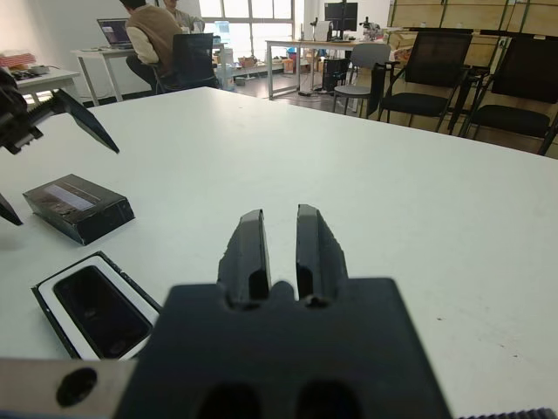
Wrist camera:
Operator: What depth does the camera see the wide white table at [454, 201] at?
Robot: 0.305m from the camera.
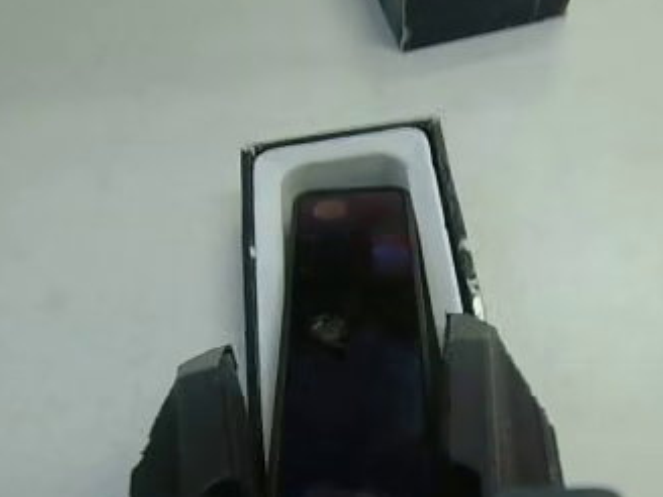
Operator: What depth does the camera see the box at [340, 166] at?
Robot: 0.149m from the camera.
